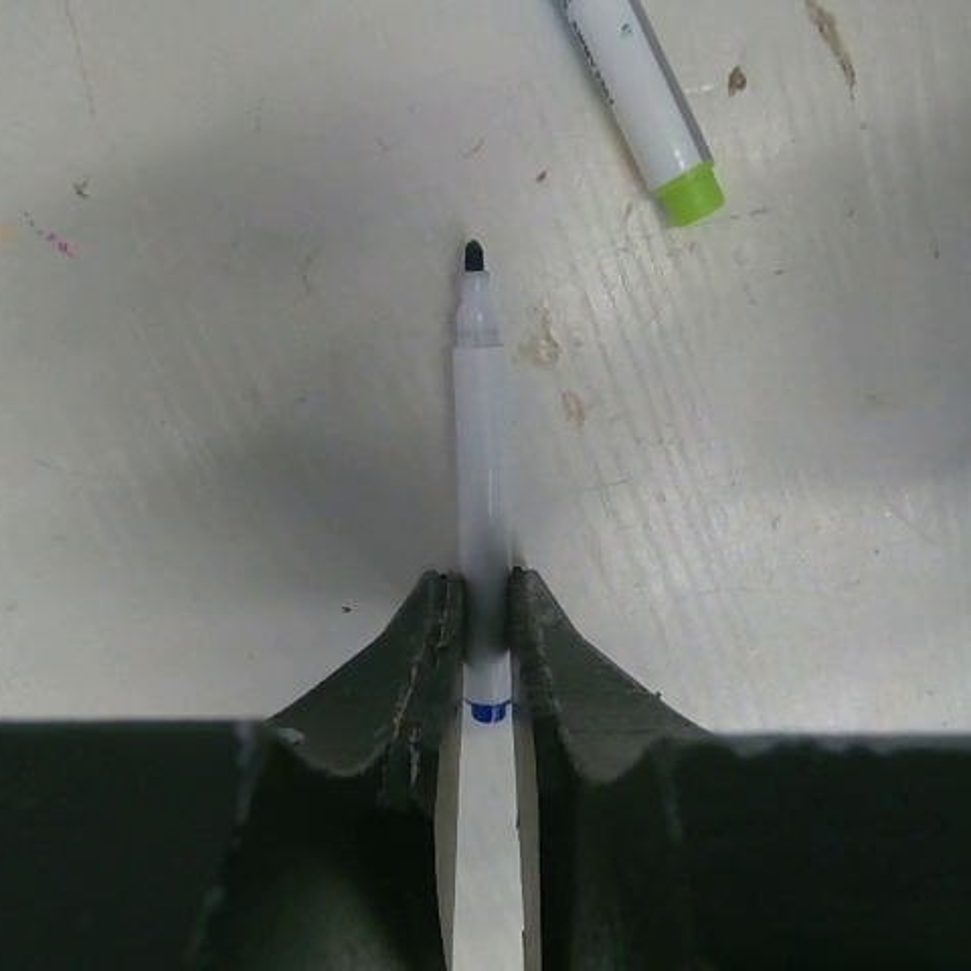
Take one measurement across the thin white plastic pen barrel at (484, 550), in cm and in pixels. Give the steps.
Real size ≈ 9.0 cm
Opposite edges: (477, 243), (489, 720)
Size in pixels = √((489 − 477)² + (720 − 243)²) = 477 px
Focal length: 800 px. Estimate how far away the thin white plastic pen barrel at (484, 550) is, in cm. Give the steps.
Depth = focal length × real size / size in pixels = 800 × 9.0 / 477 = 15.1 cm
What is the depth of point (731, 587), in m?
0.153
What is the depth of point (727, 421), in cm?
14.5
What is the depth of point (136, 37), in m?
0.126
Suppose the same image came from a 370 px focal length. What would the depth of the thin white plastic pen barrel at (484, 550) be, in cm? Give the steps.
Depth = focal length × real size / size in pixels = 370 × 9.0 / 477 = 7.0 cm
